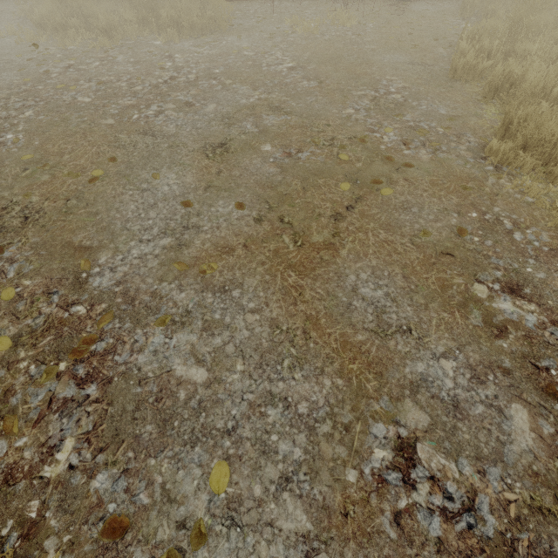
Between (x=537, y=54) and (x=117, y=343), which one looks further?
(x=537, y=54)

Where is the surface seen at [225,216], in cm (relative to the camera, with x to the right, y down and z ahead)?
(-54, -63, 281)

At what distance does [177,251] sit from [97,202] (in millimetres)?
1219

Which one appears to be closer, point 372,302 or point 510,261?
point 372,302

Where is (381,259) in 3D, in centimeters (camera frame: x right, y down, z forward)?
(91, -17, 247)

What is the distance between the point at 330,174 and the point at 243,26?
20.6 ft

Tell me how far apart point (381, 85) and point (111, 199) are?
4576mm

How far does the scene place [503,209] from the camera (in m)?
2.83

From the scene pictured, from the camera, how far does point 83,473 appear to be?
1573mm

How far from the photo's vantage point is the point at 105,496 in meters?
1.51

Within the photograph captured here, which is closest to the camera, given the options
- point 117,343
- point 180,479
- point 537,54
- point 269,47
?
point 180,479

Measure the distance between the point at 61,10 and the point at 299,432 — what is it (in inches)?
378

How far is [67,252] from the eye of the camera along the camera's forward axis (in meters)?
2.55

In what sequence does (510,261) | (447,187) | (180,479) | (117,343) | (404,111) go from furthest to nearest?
(404,111) → (447,187) → (510,261) → (117,343) → (180,479)

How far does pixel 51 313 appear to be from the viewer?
2178 millimetres

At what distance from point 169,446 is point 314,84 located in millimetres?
5423

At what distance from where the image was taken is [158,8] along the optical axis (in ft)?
22.4

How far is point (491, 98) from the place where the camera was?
168 inches

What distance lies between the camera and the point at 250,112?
4.14 m

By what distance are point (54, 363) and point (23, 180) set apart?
2.52 meters

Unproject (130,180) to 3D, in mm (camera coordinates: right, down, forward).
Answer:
(-1697, -1130, 3186)

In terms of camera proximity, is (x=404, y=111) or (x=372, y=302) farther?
(x=404, y=111)

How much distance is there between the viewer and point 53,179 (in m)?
3.21
